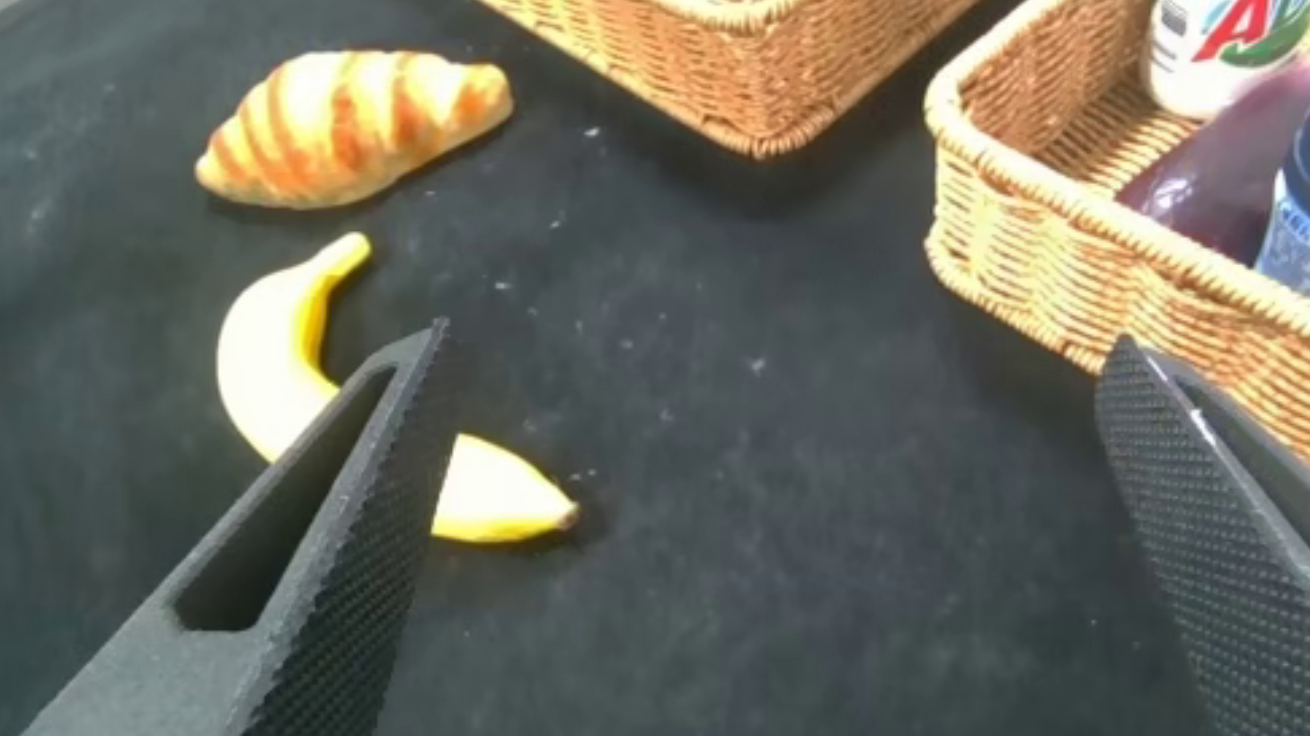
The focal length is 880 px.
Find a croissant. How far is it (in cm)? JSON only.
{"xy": [351, 114], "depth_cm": 39.1}
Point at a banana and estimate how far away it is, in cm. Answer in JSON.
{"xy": [500, 502], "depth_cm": 27.9}
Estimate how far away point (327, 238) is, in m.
0.400
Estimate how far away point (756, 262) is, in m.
0.341
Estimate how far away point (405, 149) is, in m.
0.404
